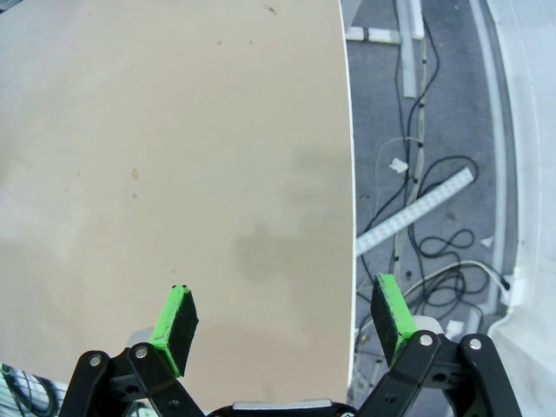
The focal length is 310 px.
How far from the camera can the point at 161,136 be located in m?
0.302

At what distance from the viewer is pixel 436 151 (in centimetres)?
112.3

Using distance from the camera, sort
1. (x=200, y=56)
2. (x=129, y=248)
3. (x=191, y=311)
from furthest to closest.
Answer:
1. (x=129, y=248)
2. (x=200, y=56)
3. (x=191, y=311)

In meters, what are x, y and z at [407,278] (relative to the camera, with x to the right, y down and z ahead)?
(0.516, 0.257, 1.178)

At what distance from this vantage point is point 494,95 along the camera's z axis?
1.065 m

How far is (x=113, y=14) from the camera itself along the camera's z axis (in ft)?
0.942

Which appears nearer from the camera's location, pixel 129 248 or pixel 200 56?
pixel 200 56

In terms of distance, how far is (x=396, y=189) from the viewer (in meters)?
1.146

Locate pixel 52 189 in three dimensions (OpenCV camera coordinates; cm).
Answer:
(-27.2, -3.0, 31.0)

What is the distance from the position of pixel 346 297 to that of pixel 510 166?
4.148 feet

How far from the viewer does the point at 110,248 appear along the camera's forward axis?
1.035 feet

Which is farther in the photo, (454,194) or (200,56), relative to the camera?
(454,194)

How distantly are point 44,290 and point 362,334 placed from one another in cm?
117.5

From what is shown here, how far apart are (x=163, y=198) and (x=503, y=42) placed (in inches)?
59.30

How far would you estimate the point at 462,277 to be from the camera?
3.838 ft

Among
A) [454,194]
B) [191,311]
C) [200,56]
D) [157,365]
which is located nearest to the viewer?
[157,365]

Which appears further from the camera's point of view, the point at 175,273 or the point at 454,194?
the point at 454,194

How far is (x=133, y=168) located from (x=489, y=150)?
4.387 feet

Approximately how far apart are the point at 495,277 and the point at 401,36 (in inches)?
44.10

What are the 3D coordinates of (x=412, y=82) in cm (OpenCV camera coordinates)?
(52.9, -52.1, 109.7)

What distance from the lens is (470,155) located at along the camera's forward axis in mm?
1116

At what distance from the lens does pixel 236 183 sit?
305 millimetres

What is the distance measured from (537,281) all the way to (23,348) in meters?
1.610
